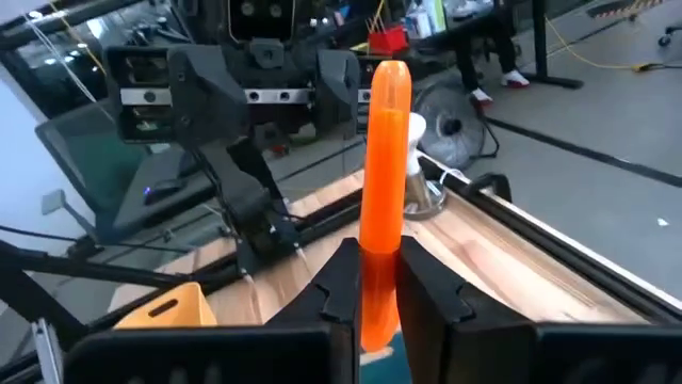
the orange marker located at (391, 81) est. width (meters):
0.01
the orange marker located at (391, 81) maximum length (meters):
0.08
